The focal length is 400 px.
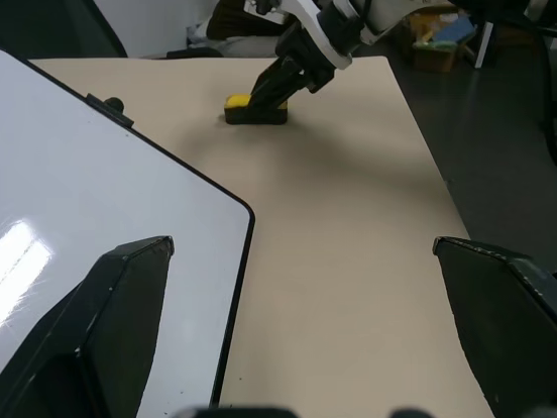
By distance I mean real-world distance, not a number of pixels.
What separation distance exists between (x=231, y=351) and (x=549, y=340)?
17.4 cm

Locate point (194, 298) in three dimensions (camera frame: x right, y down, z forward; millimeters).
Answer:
(-47, 50, 220)

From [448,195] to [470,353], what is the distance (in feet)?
0.905

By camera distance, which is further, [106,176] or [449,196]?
[449,196]

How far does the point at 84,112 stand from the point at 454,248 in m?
0.250

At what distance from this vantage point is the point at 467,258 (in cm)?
8.9

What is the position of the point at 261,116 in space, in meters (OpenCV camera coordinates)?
(-0.018, -0.100, 0.435)

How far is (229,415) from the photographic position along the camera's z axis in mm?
49

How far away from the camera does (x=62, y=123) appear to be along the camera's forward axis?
0.243 meters

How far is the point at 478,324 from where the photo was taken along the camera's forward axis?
8.3cm

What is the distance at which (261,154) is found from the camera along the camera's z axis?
1.260 ft

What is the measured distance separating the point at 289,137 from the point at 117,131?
0.186 m

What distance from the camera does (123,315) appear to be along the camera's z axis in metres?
0.070

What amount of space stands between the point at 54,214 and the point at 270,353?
5.26 inches

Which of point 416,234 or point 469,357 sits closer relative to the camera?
point 469,357

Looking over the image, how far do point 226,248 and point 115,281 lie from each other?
0.635 ft

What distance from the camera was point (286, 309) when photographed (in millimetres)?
236

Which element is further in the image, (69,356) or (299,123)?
(299,123)

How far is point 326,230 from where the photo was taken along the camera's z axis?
0.295m

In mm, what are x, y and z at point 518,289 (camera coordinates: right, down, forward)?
(43, 14, 71)

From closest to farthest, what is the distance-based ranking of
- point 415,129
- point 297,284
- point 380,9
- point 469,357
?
point 469,357 < point 297,284 < point 380,9 < point 415,129

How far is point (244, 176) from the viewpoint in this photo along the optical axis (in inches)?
13.94

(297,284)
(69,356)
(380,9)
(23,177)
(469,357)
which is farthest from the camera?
(380,9)
